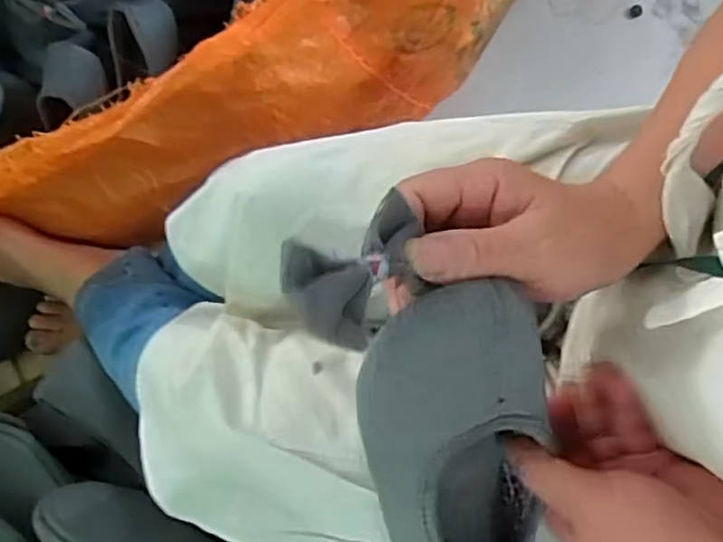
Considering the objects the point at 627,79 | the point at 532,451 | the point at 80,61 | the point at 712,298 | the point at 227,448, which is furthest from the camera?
the point at 627,79

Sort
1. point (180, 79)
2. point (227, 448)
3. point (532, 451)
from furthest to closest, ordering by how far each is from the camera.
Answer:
1. point (180, 79)
2. point (227, 448)
3. point (532, 451)

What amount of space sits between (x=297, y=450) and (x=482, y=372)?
182 millimetres

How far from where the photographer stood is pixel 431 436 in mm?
315

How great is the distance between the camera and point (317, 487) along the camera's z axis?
44.4 cm

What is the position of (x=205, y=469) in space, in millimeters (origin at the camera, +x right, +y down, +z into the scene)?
(-106, 134, 461)

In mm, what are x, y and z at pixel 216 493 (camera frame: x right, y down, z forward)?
(-99, 152, 465)

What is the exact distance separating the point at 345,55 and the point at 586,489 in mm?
457

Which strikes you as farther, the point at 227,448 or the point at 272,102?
the point at 272,102

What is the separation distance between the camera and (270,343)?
0.514 meters

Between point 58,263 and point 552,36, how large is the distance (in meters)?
0.728

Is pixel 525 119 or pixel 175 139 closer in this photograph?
pixel 525 119

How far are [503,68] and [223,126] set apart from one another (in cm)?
47.8

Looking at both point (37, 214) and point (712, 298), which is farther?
point (37, 214)

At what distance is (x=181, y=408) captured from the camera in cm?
46.8

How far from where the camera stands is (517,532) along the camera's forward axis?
38.7cm

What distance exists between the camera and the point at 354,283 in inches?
10.56

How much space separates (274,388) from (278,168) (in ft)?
0.518

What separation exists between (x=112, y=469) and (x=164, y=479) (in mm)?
268

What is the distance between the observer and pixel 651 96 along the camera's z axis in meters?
0.957

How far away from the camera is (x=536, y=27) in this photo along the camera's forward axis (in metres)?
0.976

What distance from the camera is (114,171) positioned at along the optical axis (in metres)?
0.696

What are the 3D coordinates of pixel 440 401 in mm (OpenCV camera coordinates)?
(36, 59, 309)
